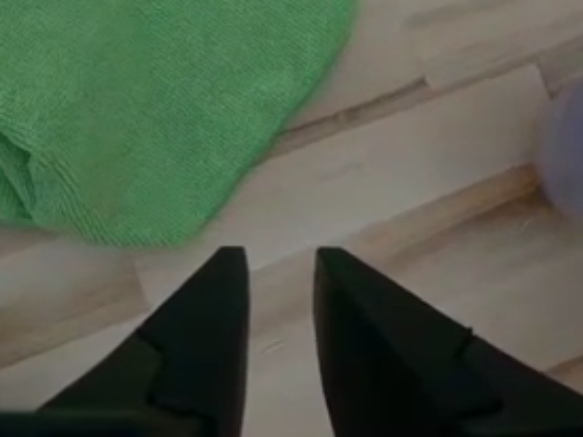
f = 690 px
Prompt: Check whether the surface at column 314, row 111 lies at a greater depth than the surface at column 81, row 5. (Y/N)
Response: Y.

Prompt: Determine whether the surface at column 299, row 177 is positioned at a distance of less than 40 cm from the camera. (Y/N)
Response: Y.

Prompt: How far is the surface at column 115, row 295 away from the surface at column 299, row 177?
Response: ~9.9 cm.

